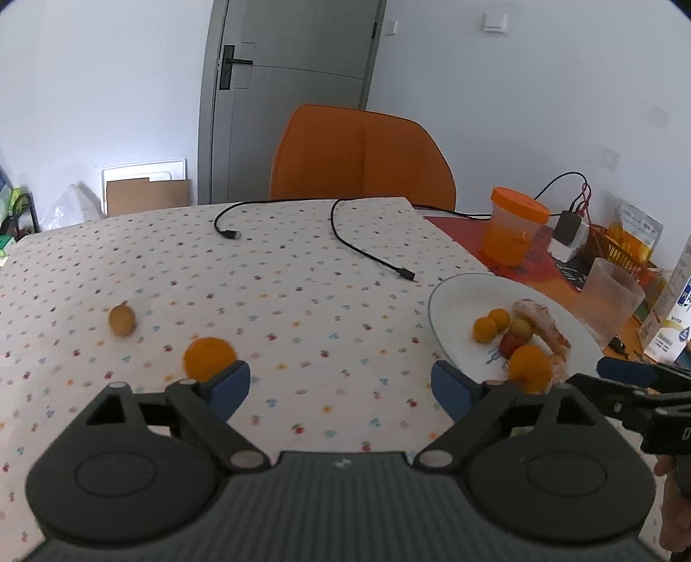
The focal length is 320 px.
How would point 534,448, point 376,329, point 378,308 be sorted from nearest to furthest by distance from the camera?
point 534,448 < point 376,329 < point 378,308

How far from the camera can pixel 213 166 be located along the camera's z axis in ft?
4.664

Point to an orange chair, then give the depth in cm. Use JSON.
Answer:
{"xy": [360, 156], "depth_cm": 71.9}

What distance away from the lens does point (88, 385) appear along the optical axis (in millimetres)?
176

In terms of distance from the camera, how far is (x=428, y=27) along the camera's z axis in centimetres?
100.1

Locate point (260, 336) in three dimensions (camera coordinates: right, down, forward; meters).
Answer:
(-0.068, 0.038, 0.255)

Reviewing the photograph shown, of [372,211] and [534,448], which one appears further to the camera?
[372,211]

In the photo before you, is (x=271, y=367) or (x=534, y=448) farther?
(x=271, y=367)

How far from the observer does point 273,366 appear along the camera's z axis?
23.3cm

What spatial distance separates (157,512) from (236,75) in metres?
1.626

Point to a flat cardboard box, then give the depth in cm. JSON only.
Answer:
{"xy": [146, 194], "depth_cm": 128.5}

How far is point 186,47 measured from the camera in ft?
3.371

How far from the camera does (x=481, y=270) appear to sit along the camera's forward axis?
411 millimetres

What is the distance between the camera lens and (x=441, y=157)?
2.437ft

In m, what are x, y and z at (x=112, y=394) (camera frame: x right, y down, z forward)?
(-0.070, 0.032, 0.075)

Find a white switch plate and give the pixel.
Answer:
(495,20)

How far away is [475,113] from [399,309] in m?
0.978

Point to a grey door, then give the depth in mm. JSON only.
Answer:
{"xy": [293, 87], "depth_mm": 1347}

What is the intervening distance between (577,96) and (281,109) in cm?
129.7

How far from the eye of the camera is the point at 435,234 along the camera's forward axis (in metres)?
0.491

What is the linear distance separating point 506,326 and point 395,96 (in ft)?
4.604
